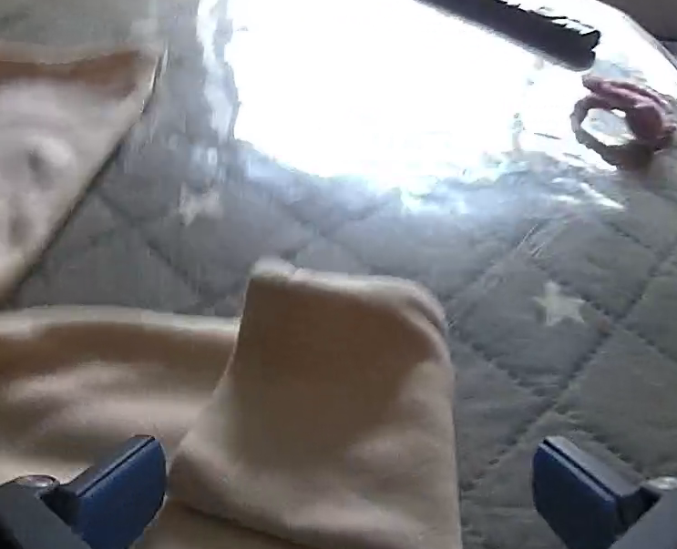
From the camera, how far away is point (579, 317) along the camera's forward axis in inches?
9.36

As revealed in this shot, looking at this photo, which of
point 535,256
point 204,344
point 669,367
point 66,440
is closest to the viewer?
point 66,440

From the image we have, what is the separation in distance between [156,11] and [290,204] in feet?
0.82

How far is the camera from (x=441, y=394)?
16.8 cm

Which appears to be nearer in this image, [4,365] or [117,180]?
[4,365]

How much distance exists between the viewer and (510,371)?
0.21 meters

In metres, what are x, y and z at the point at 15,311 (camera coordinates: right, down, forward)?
(-0.109, 0.012, 0.211)

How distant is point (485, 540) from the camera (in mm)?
167

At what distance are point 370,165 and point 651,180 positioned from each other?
0.494ft

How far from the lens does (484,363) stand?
21.6 cm

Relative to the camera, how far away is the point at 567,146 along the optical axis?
1.120 feet

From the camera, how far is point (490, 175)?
307mm

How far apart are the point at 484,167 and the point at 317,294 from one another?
17.3cm

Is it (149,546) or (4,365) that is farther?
(4,365)

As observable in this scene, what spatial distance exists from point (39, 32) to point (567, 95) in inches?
13.52

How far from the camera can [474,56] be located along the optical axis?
1.381 feet

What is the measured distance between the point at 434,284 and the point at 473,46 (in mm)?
255

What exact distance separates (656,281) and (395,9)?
308 mm

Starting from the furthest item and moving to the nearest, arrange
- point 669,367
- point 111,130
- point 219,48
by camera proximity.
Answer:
point 219,48, point 111,130, point 669,367

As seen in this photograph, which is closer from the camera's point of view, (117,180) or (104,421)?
(104,421)

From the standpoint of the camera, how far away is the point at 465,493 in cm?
17.8

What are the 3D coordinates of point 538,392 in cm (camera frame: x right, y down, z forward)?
(6.4, 3.8, 20.8)

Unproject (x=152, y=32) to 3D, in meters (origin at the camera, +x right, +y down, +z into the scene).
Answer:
(-0.119, -0.155, 0.405)
